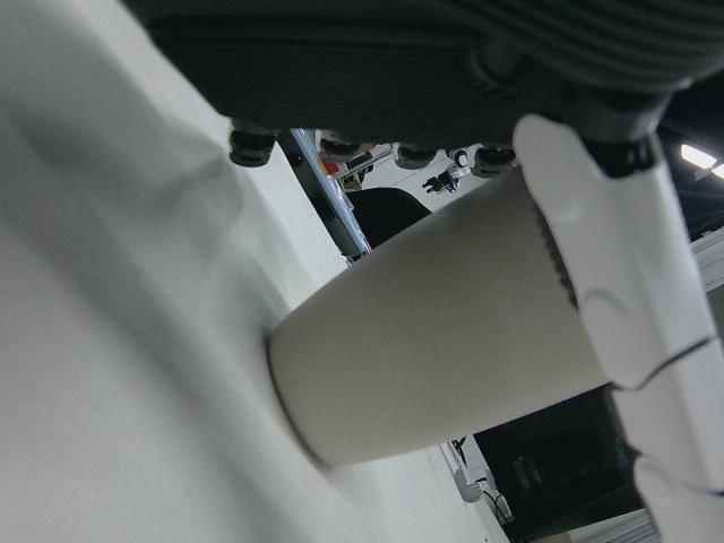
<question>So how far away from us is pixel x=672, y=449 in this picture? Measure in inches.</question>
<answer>3.3 in.</answer>
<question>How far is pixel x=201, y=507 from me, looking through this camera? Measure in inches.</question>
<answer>3.9 in.</answer>
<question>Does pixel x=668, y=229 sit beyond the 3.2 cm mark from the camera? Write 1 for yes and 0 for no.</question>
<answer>1</answer>
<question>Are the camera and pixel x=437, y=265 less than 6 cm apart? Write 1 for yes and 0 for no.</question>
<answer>0</answer>
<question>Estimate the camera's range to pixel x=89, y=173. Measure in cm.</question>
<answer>11.9 cm.</answer>
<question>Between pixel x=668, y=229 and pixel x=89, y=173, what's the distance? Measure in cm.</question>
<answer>11.6 cm.</answer>
